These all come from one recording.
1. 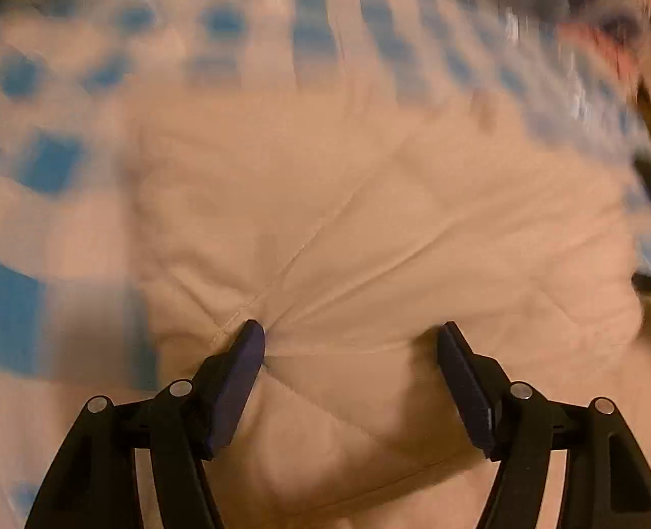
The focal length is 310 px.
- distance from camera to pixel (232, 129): 15.5 cm
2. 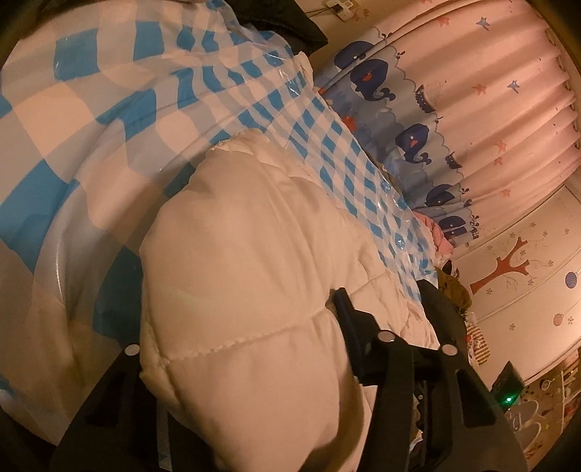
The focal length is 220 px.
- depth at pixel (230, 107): 28.0 cm
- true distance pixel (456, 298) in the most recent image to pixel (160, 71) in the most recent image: 177.1 cm
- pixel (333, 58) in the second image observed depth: 69.9 cm
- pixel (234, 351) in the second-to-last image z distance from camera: 9.9 cm
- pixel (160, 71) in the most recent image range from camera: 15.3 cm
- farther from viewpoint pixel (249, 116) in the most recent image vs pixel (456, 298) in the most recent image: pixel (456, 298) in the most recent image
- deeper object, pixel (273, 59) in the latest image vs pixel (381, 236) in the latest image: pixel (381, 236) in the latest image
